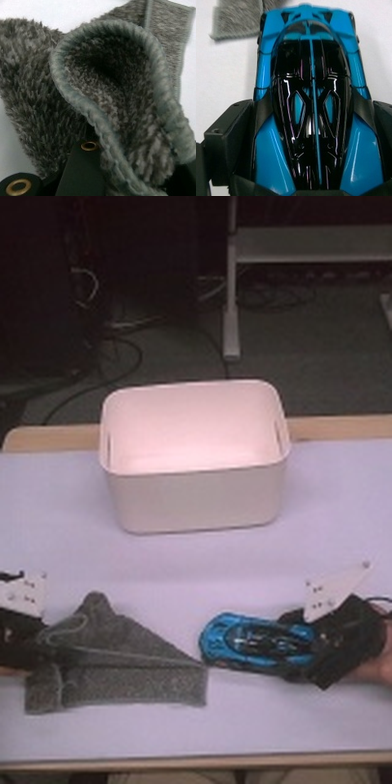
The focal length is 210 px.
From where the picture was taken, the cloth near column 24, row 79 is about 3.8 in away.
The camera sees the surface at column 189, row 186 at a depth of 2.4 in.
The actual distance between the surface at column 103, row 169 and the cloth near column 24, row 79 is close to 2.2 in.
The surface at column 104, row 9 has a depth from the camera of 7.8 in.
The scene depth at the surface at column 72, row 6 is 7.7 in.
The distance from the surface at column 189, row 186 to the surface at column 94, row 150 is 1.3 in.
The camera is separated from the surface at column 76, row 16 by 7.5 in.
Of the surface at column 103, row 169 and the surface at column 184, row 56, the one farther from the camera is the surface at column 184, row 56.
